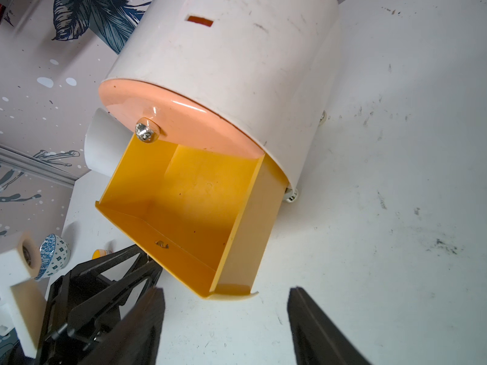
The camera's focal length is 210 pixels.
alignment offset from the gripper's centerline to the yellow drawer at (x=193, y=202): 4 centimetres left, 7 centimetres down
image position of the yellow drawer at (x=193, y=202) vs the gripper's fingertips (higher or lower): higher
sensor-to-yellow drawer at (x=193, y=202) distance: 29 centimetres
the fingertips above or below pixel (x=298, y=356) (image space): above
